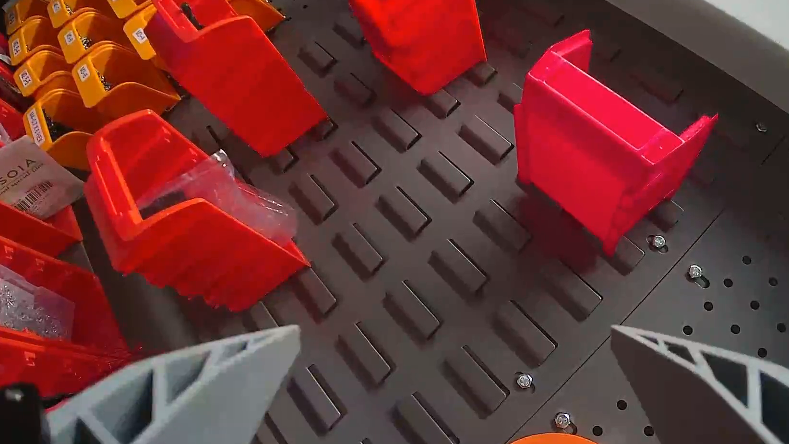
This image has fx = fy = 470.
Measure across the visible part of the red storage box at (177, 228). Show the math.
Physical span ≈ 17.6 cm
Opposite edges: (90, 139), (253, 305)
Apparent span = √((253 - 90)² + (305 - 139)²) = 233 px
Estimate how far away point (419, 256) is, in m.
0.391
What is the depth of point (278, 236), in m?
0.368
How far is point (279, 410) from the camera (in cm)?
35.7
